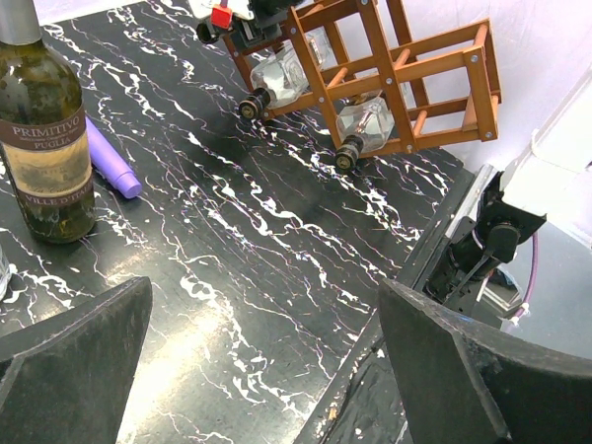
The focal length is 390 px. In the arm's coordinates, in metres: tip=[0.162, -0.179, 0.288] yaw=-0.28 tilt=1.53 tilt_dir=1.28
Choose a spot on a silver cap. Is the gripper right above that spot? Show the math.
Silver cap: at (14, 17)
Where the gripper would land: (185, 431)
Offset right in the picture ≈ -0.167 m
Offset up in the picture ≈ 0.194 m
Picture right, in the arm's axes = (cos(yaw), sin(yaw)) = (cos(-0.28), sin(-0.28)) = (0.961, -0.276)
Picture up, in the arm's axes = (-sin(yaw), cos(yaw)) = (0.276, 0.961)
Move = offset right × picture right + offset up × picture up = -0.167 × (0.961, -0.276) + 0.194 × (0.276, 0.961) = (-0.107, 0.233) m
Goal = tip + move = (0.162, -0.179) + (-0.107, 0.233) = (0.055, 0.054) m
Distance to move = √((-0.107)² + 0.233²) = 0.256 m
Lined up (within 0.02 m)? 0.256 ≥ 0.02, so no
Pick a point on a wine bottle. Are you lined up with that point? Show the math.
Wine bottle: at (30, 88)
Where the gripper would land: (185, 431)
Offset right in the picture ≈ -0.161 m
Offset up in the picture ≈ 0.184 m
Picture right, in the arm's axes = (cos(yaw), sin(yaw)) = (cos(-0.28), sin(-0.28)) = (0.961, -0.276)
Picture up, in the arm's axes = (-sin(yaw), cos(yaw)) = (0.276, 0.961)
Move = offset right × picture right + offset up × picture up = -0.161 × (0.961, -0.276) + 0.184 × (0.276, 0.961) = (-0.104, 0.221) m
Goal = tip + move = (0.162, -0.179) + (-0.104, 0.221) = (0.058, 0.042) m
Distance to move = √((-0.104)² + 0.221²) = 0.244 m
Lined up (within 0.02 m)? 0.244 ≥ 0.02, so no
